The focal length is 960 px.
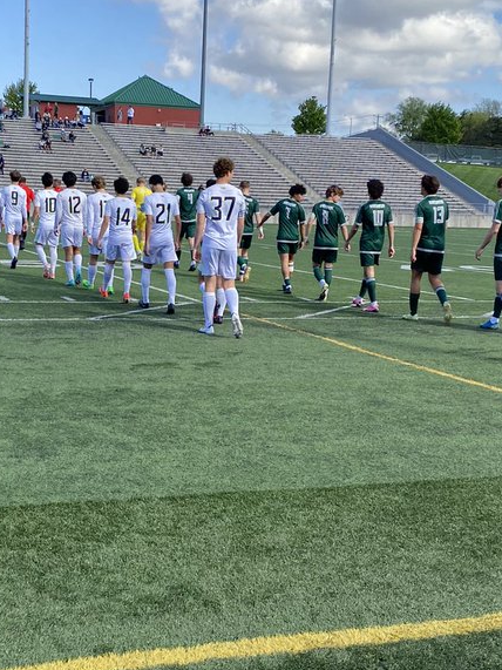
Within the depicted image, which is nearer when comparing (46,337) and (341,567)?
(341,567)

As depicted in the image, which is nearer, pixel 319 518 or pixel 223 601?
pixel 223 601

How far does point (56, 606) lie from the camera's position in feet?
12.6

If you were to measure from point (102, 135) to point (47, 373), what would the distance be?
53.4 m

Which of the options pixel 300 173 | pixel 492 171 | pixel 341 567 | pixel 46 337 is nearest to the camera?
pixel 341 567

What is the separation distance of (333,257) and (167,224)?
341 centimetres

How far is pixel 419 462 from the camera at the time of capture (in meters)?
6.34

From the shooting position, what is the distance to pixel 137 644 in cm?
356

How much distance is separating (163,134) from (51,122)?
23.6 ft

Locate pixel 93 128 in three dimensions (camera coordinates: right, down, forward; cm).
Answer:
(-1013, -1318, 6130)

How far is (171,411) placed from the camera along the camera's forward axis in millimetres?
7470

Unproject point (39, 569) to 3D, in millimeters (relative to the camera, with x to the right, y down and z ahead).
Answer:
(-957, 1062, 4225)

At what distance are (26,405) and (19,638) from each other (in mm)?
4039

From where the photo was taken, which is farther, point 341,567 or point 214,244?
point 214,244

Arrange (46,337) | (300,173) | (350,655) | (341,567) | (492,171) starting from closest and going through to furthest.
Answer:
1. (350,655)
2. (341,567)
3. (46,337)
4. (300,173)
5. (492,171)

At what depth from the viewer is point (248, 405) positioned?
7.83m

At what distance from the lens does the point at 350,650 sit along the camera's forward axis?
364 cm

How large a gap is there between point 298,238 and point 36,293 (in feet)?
14.5

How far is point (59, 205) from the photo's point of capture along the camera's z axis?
16.5 metres

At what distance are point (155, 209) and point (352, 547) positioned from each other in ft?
30.1

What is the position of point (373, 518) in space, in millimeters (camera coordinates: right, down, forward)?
(652, 983, 5183)

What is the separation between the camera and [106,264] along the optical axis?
15.2m

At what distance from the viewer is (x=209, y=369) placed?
9336 millimetres
